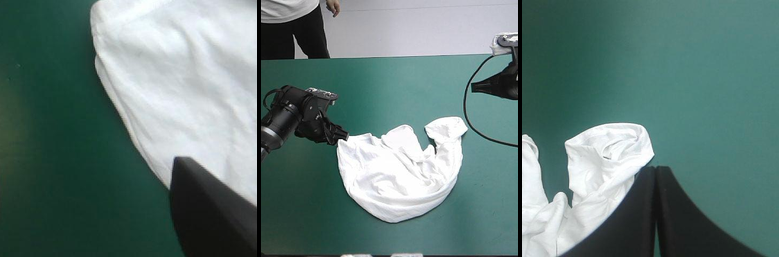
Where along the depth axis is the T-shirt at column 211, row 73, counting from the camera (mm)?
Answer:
232
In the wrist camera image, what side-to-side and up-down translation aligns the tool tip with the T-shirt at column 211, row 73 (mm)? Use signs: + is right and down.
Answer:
(86, -1)
